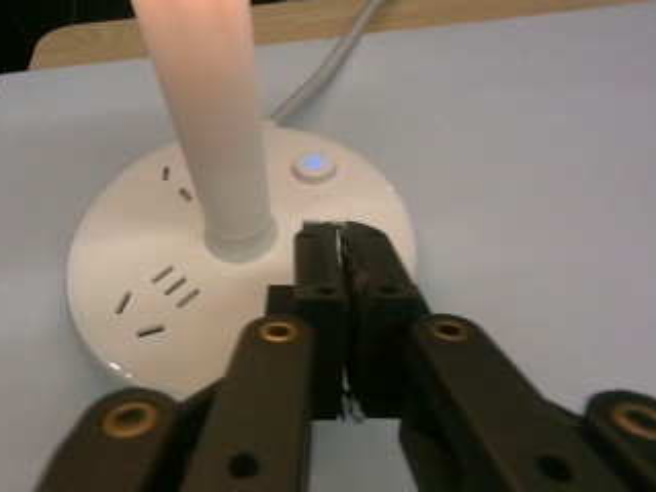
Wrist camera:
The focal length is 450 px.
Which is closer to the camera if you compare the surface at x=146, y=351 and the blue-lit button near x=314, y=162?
surface at x=146, y=351
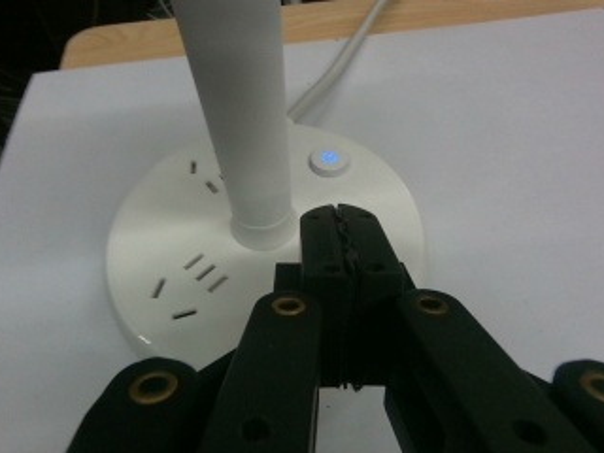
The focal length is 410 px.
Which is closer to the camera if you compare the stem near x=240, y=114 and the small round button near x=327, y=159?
stem
